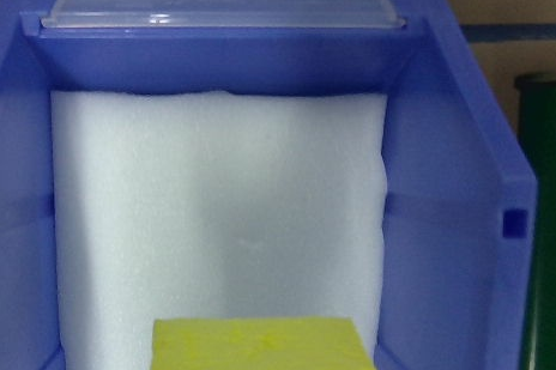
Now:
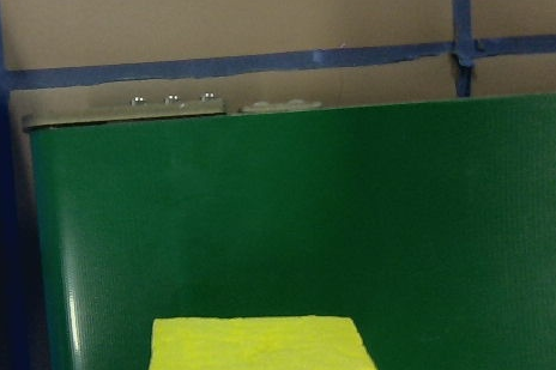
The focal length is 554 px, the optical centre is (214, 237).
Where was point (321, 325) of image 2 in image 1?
moved
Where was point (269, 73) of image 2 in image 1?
out of view
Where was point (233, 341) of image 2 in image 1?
moved
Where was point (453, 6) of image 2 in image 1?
out of view
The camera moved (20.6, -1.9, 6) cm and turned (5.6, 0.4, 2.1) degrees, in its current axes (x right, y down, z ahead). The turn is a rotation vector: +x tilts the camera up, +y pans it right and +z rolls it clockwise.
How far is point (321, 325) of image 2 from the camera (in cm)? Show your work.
In image 1: it moved, so can't triangulate
Estimated depth ≈ 16.0 cm
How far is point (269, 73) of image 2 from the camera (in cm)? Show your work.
In image 1: out of view, so can't triangulate
Estimated depth ≈ 27.5 cm
